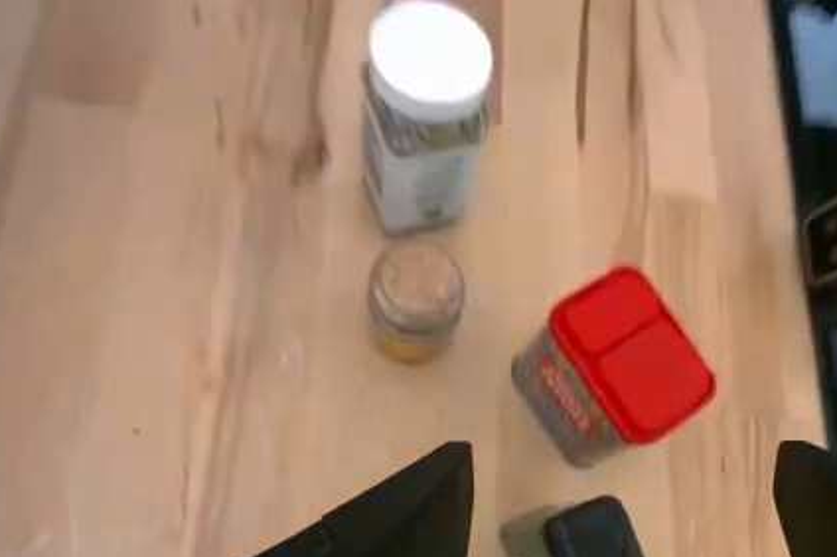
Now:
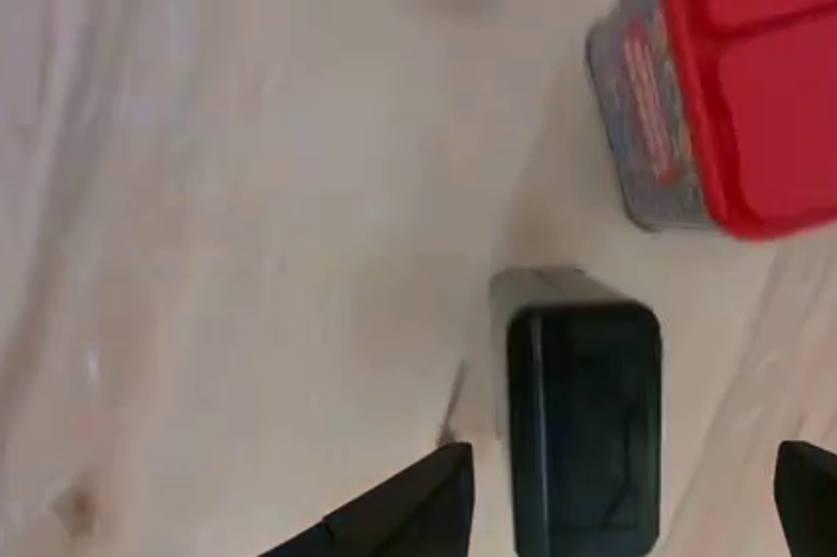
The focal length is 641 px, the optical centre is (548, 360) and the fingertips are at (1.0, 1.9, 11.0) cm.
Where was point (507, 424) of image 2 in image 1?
out of view
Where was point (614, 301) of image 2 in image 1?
[590, 499]
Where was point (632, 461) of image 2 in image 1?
out of view
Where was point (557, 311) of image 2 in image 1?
[563, 514]
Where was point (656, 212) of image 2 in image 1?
[587, 452]
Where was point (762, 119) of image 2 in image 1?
[629, 385]
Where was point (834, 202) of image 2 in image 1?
[682, 410]
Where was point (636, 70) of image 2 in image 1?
[553, 380]
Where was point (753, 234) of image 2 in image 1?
[648, 440]
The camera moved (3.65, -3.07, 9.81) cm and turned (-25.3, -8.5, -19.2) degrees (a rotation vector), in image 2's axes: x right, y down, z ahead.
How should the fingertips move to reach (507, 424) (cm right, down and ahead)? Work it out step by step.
Match in image 1: out of view, so can't triangulate
Depth by eye ≈ 14.0 cm
Right of the camera = (x - centre x) * depth / focal length = (507 - 548) * 14.0 / 641 = -0.9 cm
Down from the camera = (y - centre y) * depth / focal length = (424 - 360) * 14.0 / 641 = 1.4 cm
From the fingertips = (right, down, depth) - fingertips = (-0.9, 1.4, 14.0) - (1.0, 1.9, 11.0) = (-1.9, -0.5, 3.0) cm
Between the fingers? no
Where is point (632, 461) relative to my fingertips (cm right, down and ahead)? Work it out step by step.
Match in image 1: out of view, so can't triangulate
Depth by eye ≈ 13.2 cm
Right of the camera = (x - centre x) * depth / focal length = (632 - 548) * 13.2 / 641 = 1.7 cm
Down from the camera = (y - centre y) * depth / focal length = (461 - 360) * 13.2 / 641 = 2.1 cm
From the fingertips = (right, down, depth) - fingertips = (1.7, 2.1, 13.2) - (1.0, 1.9, 11.0) = (0.7, 0.2, 2.2) cm
Between the fingers? no
